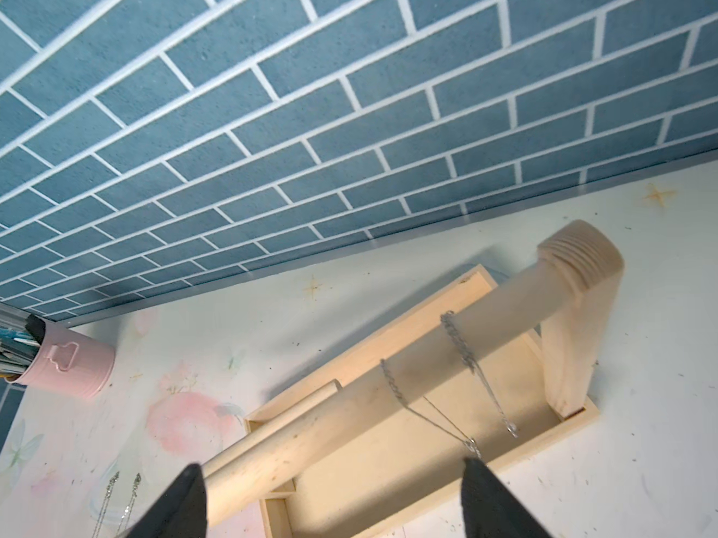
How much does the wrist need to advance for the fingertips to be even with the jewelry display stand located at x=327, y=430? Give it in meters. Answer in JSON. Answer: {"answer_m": 0.045}
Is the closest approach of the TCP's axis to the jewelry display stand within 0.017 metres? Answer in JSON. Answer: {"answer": false}
